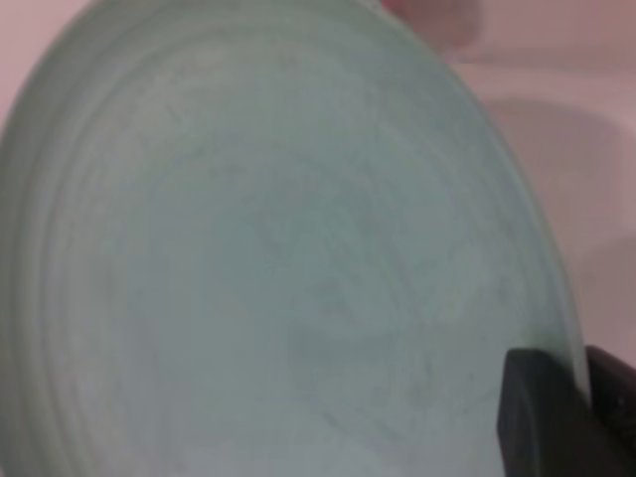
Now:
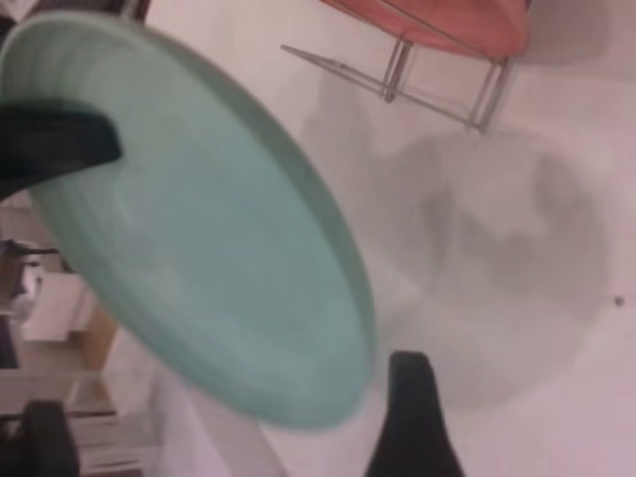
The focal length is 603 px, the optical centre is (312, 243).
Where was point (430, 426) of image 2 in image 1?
on the gripper
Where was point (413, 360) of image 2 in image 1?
on the gripper
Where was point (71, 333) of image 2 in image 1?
out of view
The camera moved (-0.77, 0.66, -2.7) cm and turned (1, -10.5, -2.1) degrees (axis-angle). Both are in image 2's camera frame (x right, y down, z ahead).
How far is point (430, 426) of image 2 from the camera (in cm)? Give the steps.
In image 1: it moves with the camera, so can't triangulate
Estimated depth ≈ 9.6 cm
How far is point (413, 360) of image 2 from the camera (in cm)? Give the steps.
In image 1: it moves with the camera, so can't triangulate
Estimated depth ≈ 11.9 cm
